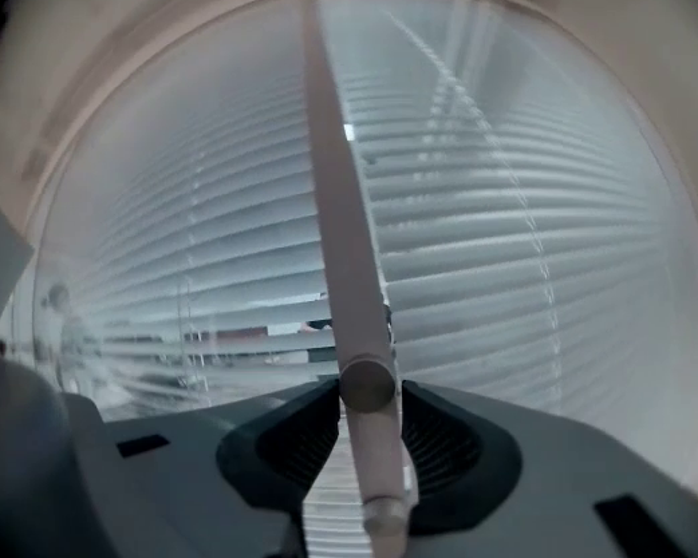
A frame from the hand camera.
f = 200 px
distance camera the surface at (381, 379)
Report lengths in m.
0.098

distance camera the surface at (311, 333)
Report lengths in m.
0.142

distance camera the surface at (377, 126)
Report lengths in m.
0.168

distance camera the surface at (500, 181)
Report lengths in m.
0.148

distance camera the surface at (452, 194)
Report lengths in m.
0.149

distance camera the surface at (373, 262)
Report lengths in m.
0.125

